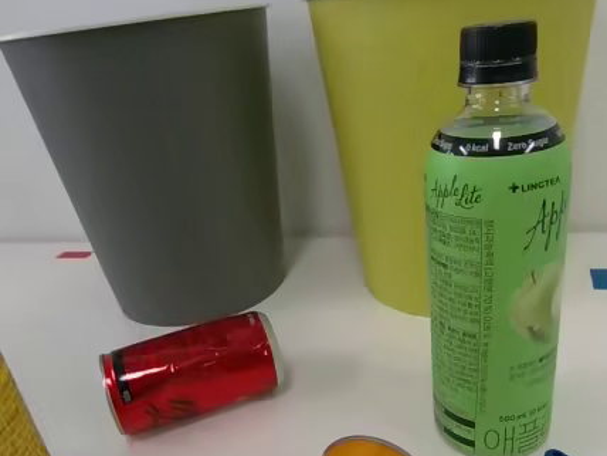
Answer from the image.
**Question:** Which is nearer the left edge of the frame, the short red can seen at (192,370) or the green bottle seen at (497,254)?
**Answer:** the short red can

**Question:** If the short red can seen at (192,370) started tipping sideways toward the yellow bottle seen at (21,452), which side of the short red can seen at (192,370), right or left as the camera sees it, would need a brace?
**Answer:** left

**Question:** Imagine wiping the image blank with a sideways stroke beginning at the left border. Does the green bottle seen at (497,254) vanish ahead of the centre point?
**Answer:** no

**Question:** Where would the gray bin seen at (170,161) land, bottom or top, once the image is given a quarter-turn counterclockwise?
**Answer:** bottom

**Question:** Assuming identical actual sizes, which would cover fewer pixels: the yellow bottle seen at (21,452) or the short red can seen at (192,370)?
**Answer:** the short red can

**Question:** Is it false that the yellow bottle seen at (21,452) is closer to the camera than the short red can seen at (192,370)?
**Answer:** no

